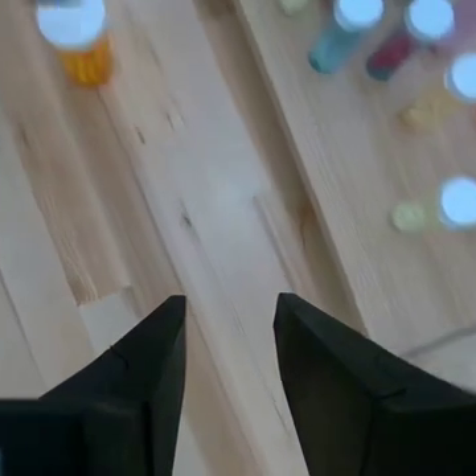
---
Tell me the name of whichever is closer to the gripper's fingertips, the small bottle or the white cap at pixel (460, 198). the white cap
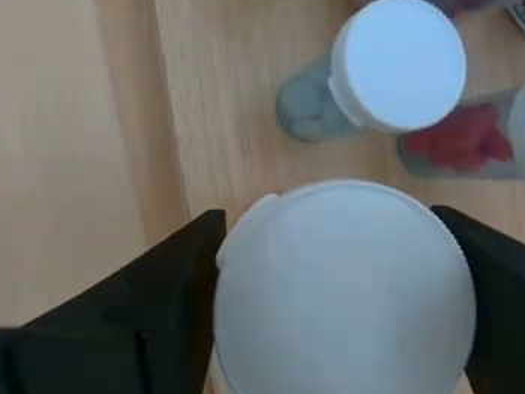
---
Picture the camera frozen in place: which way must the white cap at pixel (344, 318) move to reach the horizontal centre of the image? left
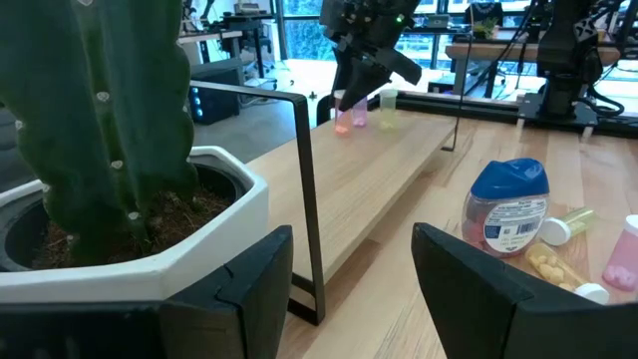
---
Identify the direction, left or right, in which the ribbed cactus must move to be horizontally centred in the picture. right
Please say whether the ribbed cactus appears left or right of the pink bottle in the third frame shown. left
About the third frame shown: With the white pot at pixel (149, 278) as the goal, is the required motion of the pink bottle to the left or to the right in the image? left
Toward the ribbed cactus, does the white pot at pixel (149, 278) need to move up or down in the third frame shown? up
